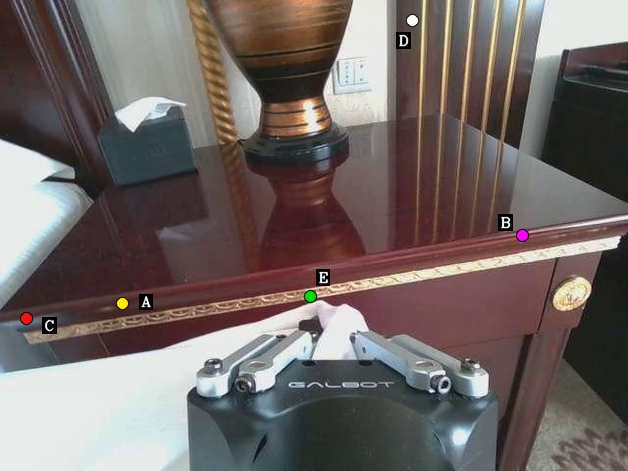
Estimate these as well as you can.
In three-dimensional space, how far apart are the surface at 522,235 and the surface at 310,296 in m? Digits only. 0.227
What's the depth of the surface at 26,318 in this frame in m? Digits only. 0.379
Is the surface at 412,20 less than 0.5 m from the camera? No
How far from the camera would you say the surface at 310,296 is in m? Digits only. 0.394
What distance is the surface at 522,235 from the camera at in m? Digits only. 0.392
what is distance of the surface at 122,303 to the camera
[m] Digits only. 0.385
